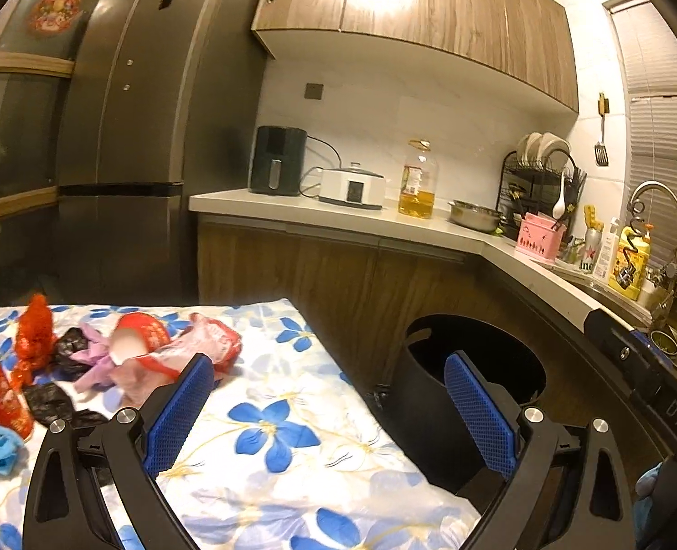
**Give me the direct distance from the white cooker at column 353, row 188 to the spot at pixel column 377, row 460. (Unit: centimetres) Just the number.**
94.2

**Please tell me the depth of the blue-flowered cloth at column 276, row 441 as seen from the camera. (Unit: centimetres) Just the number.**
24.9

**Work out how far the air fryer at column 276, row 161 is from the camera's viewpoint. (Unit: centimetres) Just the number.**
104.8

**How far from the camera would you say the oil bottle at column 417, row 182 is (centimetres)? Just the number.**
111.0

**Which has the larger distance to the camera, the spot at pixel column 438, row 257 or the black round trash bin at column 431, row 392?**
spot at pixel column 438, row 257

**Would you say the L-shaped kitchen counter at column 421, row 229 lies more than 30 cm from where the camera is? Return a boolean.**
True

